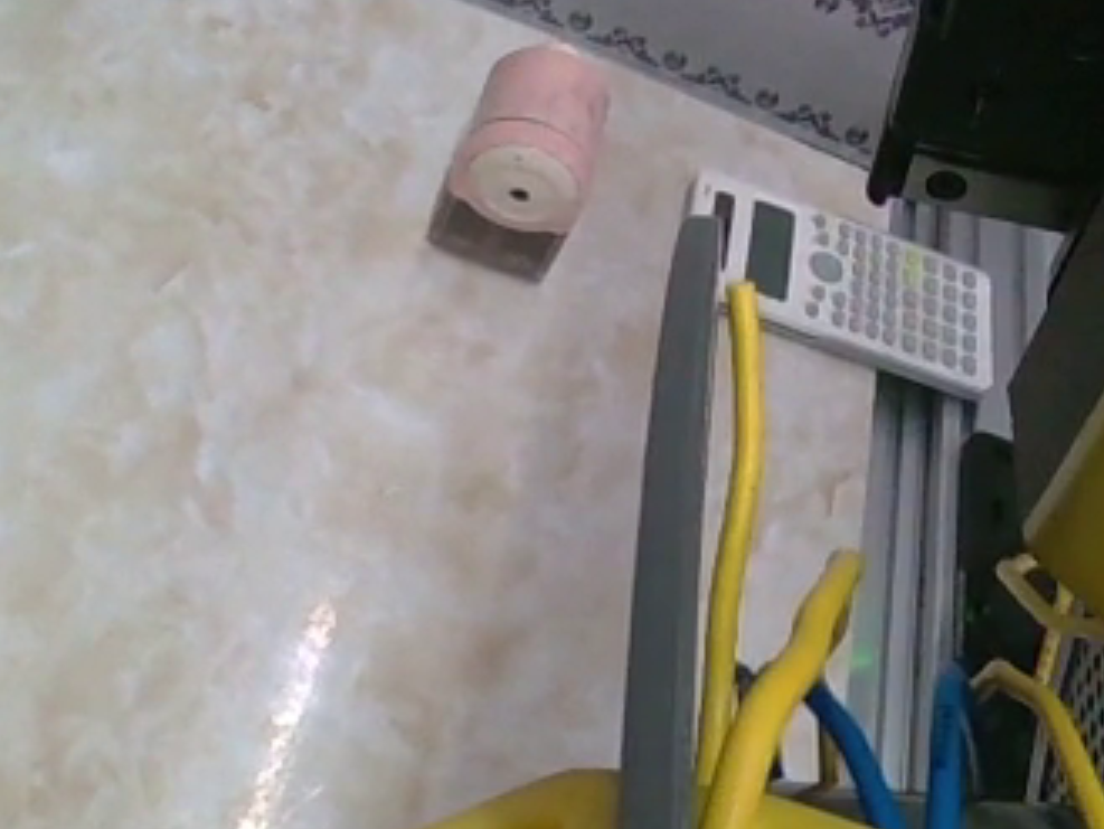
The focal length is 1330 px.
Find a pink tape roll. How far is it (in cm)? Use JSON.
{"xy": [528, 152], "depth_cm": 53.4}
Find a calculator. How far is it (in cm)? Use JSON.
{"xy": [880, 286], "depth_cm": 66.4}
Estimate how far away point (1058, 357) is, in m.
0.150
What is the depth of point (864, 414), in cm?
63.6
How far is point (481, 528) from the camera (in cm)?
53.4
